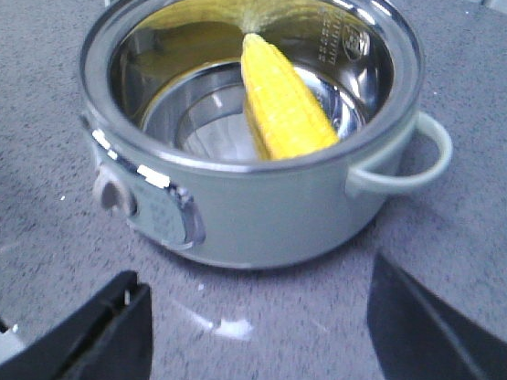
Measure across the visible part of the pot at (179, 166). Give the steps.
Actual size ≈ 21.3 cm
Opposite edges: (88, 140), (419, 89)
Size in the image = √((419 - 88)² + (140 - 89)²) = 335 px
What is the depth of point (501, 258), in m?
0.360
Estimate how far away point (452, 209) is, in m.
0.391
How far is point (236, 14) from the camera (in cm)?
39.5
